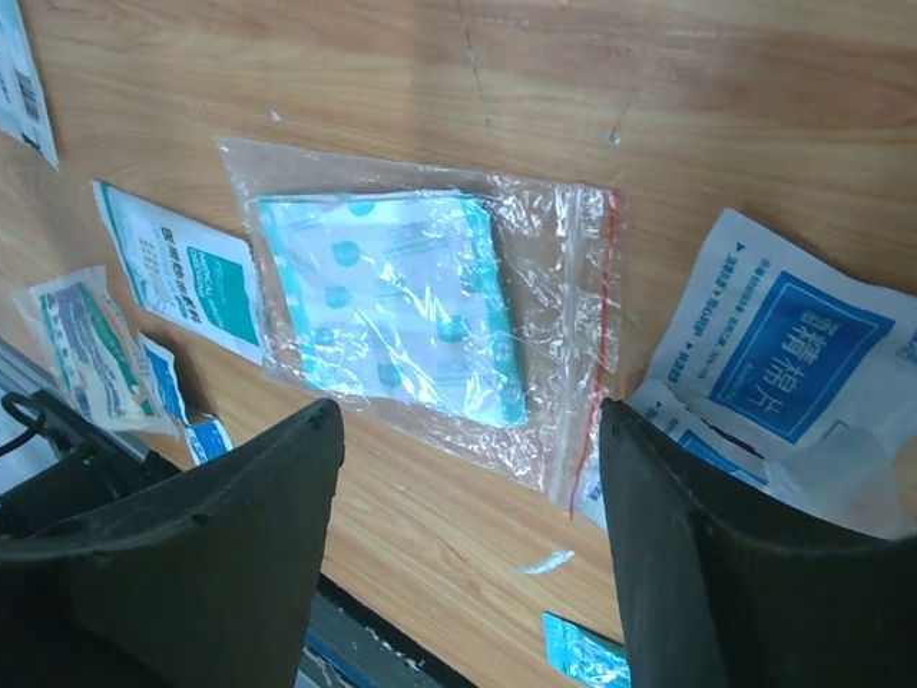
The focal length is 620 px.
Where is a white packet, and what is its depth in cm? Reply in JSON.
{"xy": [70, 311], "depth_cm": 33.9}
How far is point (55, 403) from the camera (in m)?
0.460
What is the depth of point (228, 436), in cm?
30.5
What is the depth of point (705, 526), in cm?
7.2
